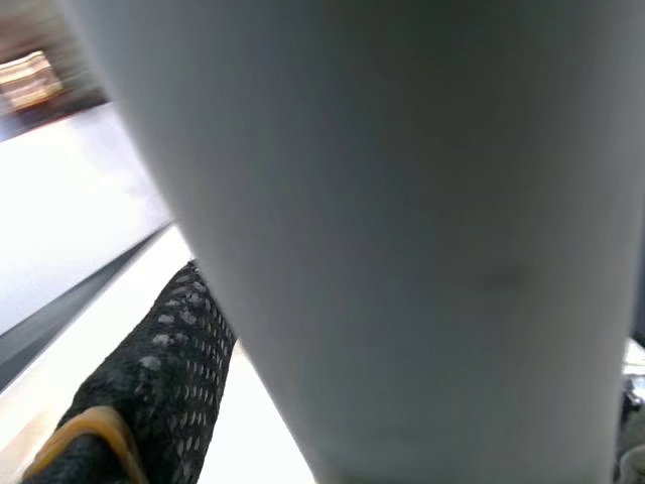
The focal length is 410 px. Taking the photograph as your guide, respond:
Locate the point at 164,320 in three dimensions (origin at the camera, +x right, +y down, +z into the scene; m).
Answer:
(-0.026, 0.015, 0.068)

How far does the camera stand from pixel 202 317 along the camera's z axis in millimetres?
71

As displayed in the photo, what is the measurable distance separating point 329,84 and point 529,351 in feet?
0.138

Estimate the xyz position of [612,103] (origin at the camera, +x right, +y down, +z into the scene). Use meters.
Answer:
(0.044, -0.020, 0.061)

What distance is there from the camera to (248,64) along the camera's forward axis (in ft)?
0.173

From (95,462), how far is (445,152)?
2.36 inches

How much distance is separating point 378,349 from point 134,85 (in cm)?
5.5

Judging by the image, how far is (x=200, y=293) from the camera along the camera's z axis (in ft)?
0.244

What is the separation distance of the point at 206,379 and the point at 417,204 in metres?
0.043

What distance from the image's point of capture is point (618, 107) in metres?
0.063

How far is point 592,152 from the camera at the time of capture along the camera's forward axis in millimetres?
62

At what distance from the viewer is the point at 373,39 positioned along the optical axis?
48mm

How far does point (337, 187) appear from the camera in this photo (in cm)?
6.0

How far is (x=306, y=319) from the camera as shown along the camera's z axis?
0.049 m

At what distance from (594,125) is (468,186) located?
24mm

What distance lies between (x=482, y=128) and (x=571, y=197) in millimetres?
23

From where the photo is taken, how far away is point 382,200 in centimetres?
5.7

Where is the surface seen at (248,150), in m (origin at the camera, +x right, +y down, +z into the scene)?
(-0.010, -0.012, 0.057)
